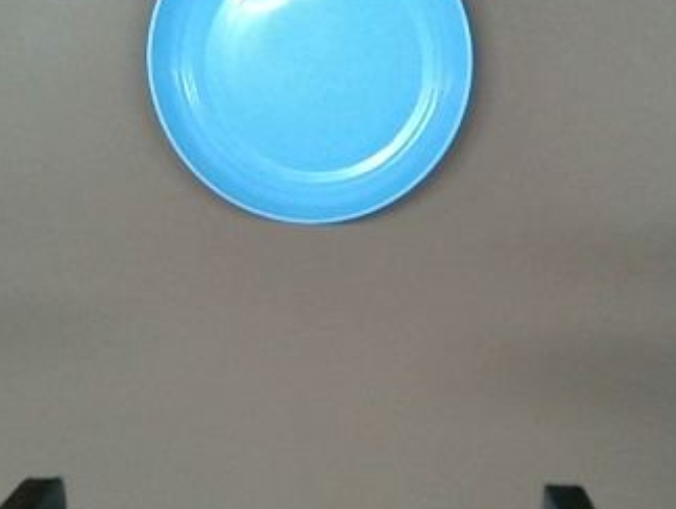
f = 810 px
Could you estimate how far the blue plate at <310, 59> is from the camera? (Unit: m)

0.507

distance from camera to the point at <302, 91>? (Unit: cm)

51.2

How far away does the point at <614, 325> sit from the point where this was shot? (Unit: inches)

21.3

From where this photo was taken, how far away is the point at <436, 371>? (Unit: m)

0.557

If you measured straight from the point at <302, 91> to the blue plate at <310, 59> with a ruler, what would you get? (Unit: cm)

2.0

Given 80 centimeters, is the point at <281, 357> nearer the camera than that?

yep

